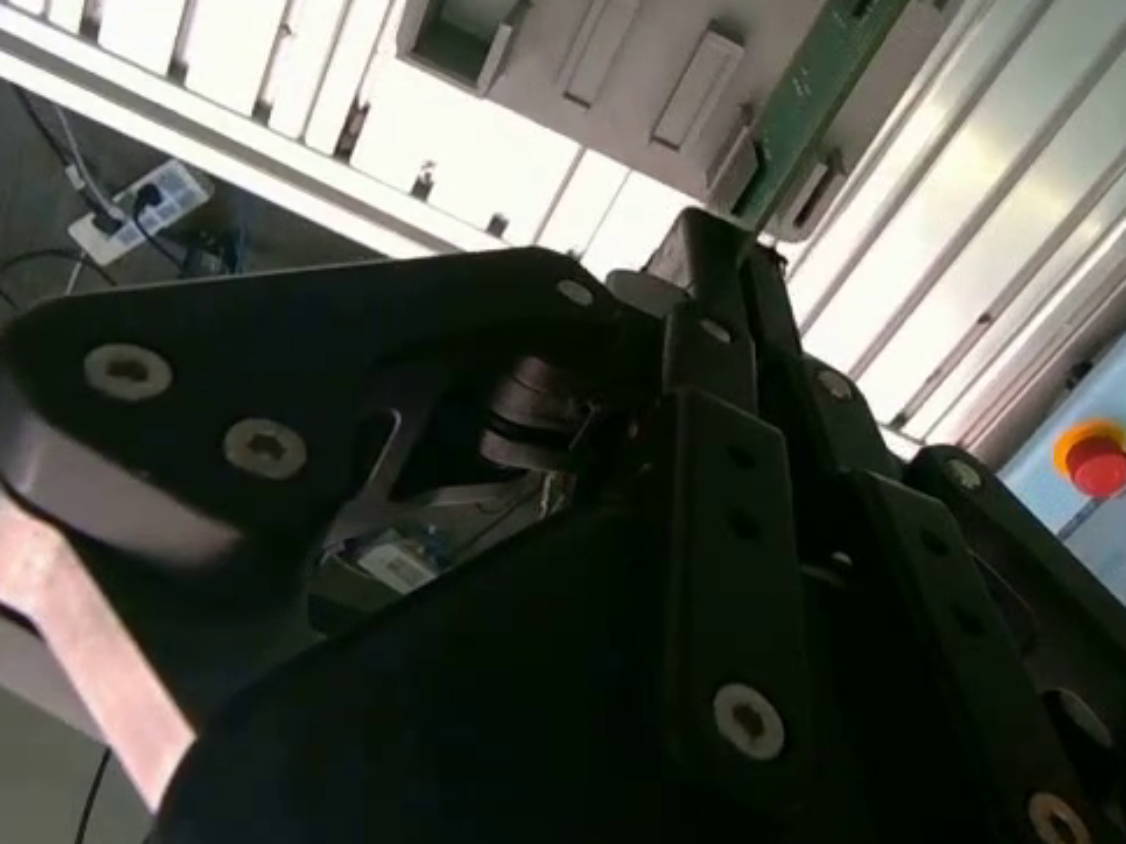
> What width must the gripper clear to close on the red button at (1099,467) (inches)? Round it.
I'd put it at 1 inch.
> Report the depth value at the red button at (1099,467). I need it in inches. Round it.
17 inches or so.
